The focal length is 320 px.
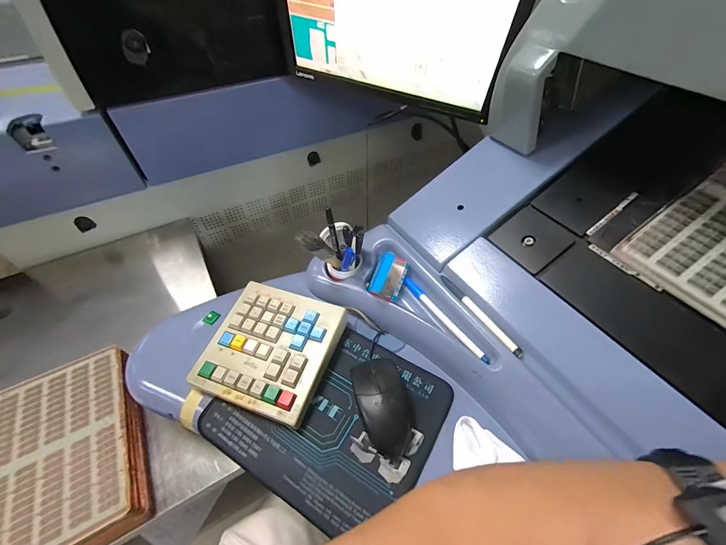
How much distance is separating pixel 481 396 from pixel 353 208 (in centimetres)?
76.3

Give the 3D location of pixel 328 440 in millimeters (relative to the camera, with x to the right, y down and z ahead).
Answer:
(-40, 192, 371)

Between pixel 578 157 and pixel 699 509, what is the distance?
39.7 cm

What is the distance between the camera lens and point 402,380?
407mm

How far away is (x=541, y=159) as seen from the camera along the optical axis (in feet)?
1.480

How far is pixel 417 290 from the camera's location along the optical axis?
441 mm

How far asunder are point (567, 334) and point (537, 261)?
0.091 meters

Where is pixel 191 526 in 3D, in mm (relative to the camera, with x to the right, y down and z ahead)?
(-301, 445, 567)

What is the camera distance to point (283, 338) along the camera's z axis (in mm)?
425

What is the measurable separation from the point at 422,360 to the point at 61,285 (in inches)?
29.61

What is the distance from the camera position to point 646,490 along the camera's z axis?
215 millimetres

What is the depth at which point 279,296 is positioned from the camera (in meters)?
0.459

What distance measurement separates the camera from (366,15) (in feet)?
1.605

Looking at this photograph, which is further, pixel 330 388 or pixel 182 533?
pixel 182 533

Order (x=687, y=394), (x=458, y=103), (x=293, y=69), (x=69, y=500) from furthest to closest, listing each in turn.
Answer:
1. (x=293, y=69)
2. (x=458, y=103)
3. (x=69, y=500)
4. (x=687, y=394)

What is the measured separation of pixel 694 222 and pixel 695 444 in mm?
227

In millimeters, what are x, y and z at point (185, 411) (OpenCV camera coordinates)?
(-224, 176, 409)

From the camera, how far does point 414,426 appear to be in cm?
37.5

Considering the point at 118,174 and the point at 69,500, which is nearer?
the point at 69,500

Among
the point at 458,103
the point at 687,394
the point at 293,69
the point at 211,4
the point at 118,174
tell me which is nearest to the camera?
the point at 687,394

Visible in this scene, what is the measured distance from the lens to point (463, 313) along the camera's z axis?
398 millimetres

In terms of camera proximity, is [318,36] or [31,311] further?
[31,311]

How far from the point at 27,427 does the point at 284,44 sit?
700mm
